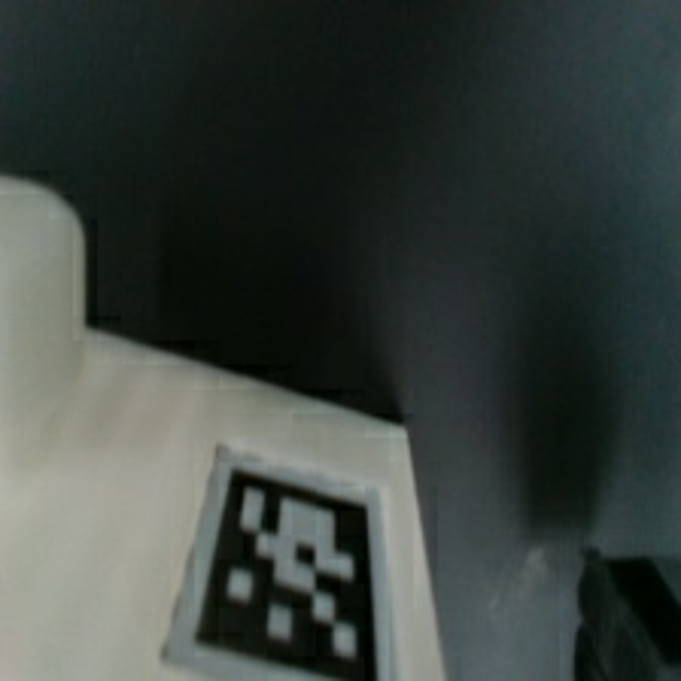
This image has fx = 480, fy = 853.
<question>How far off is the point at (542, 287) from whoever took this picture?</question>
<answer>It's roughly 8.0 cm from the lens.</answer>
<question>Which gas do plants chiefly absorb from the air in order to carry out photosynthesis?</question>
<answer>Plants chiefly absorb carbon dioxide for photosynthesis.</answer>
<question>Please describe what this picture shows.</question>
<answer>The picture shows a blurry, dim view of a cream-white piece bearing a black-and-white fiducial marker at the lower left, against a dark grey background, with part of a black object at the lower right.</answer>
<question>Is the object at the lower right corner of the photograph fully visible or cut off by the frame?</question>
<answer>It is cut off by the edge of the frame.</answer>
<question>What's the depth to the black-and-white tag near (290, 570)?</question>
<answer>Somewhere near 6.0 cm.</answer>
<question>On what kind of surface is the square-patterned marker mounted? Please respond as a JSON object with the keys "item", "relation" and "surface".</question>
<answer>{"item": "square-patterned marker", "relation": "on", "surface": "cream-white piece"}</answer>
